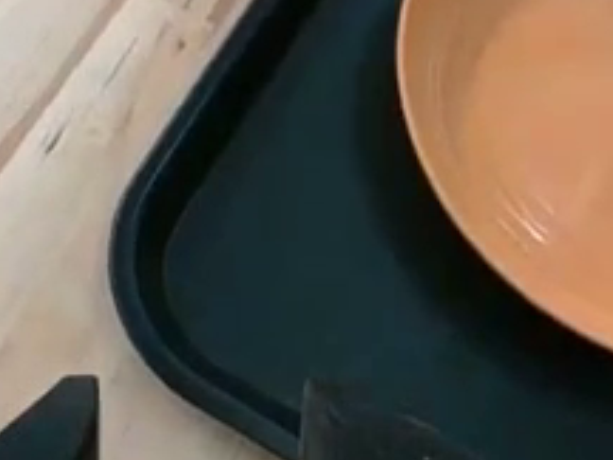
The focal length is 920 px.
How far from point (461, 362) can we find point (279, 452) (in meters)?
0.087

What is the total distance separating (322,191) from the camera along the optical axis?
40.0 centimetres

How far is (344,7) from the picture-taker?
0.434 metres

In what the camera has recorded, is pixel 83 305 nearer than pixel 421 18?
Yes

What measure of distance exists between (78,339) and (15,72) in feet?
0.417

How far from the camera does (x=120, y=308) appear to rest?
1.144 feet

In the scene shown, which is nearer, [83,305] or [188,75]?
[83,305]

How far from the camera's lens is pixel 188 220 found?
38.6cm

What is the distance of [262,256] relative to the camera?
15.16 inches

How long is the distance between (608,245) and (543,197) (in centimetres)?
3.2

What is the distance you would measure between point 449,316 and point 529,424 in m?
0.051

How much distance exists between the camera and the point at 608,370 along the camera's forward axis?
1.282ft

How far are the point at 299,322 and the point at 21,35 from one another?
7.10 inches

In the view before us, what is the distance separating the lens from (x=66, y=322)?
0.363 meters

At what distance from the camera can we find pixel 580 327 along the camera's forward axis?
1.184ft

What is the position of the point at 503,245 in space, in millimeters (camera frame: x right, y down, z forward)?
(75, 7, 385)

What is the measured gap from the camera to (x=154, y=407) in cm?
35.8

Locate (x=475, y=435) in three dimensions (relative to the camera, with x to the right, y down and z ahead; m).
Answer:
(0.063, 0.080, 0.373)

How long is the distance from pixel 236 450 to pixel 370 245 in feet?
0.334

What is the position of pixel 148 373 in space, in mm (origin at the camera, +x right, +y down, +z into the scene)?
(-63, 57, 362)
